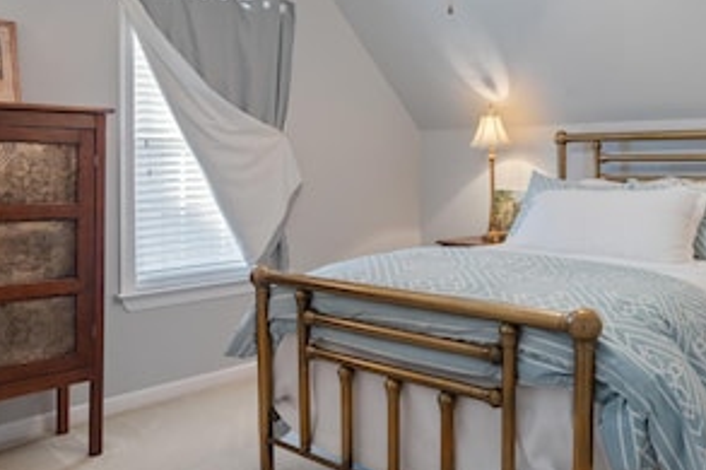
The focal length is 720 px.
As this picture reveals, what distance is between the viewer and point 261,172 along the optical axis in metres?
4.33

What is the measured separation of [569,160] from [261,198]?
1884 mm

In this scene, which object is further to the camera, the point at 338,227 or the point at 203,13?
the point at 338,227

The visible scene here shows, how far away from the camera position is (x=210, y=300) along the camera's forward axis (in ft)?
14.2

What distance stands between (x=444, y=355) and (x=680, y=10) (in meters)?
2.23

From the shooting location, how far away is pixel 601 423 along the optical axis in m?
1.85

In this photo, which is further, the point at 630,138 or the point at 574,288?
the point at 630,138

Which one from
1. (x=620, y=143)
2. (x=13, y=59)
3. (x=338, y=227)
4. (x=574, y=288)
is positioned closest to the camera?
(x=574, y=288)

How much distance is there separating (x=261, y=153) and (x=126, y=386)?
139 cm

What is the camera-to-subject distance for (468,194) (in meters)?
5.06

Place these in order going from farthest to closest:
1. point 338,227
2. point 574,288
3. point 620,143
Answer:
point 338,227, point 620,143, point 574,288

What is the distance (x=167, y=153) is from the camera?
13.5 feet

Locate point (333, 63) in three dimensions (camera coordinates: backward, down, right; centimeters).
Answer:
(-473, -112, -11)

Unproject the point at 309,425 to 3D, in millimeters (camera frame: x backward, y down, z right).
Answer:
(-2803, 678, -134)

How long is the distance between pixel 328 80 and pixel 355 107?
29 centimetres

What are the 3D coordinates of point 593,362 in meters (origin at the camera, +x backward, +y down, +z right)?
(-1.84, 0.33, 0.63)

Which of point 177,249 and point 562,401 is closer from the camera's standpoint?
point 562,401

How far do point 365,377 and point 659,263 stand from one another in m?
1.36

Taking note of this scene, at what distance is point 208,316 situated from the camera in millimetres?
4326

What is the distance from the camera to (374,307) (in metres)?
2.49

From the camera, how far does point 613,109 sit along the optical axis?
408 centimetres

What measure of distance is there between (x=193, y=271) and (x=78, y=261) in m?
0.99

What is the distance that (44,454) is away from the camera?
11.5 ft
